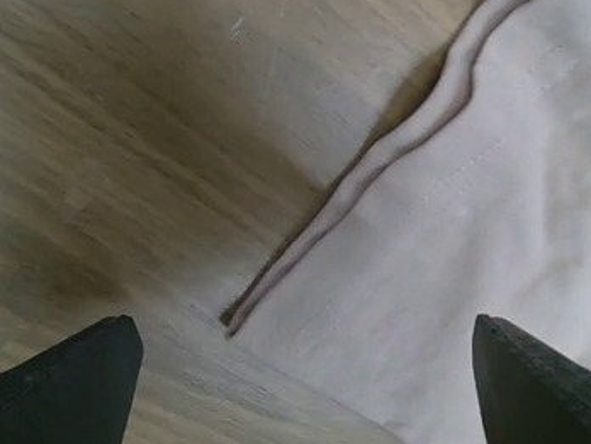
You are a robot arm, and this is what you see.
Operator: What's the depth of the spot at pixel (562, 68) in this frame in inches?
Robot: Approximately 6.6 inches
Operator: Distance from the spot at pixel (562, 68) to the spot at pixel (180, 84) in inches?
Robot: Approximately 3.8 inches
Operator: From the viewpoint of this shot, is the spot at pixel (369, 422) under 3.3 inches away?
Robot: No
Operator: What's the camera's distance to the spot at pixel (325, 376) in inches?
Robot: Approximately 7.2 inches
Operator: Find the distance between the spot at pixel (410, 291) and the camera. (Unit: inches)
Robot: Approximately 7.1 inches
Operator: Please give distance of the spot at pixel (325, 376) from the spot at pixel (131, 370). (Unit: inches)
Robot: Approximately 2.3 inches
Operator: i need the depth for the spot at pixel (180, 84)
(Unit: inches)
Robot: Approximately 5.9 inches
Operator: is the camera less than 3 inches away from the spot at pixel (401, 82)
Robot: No
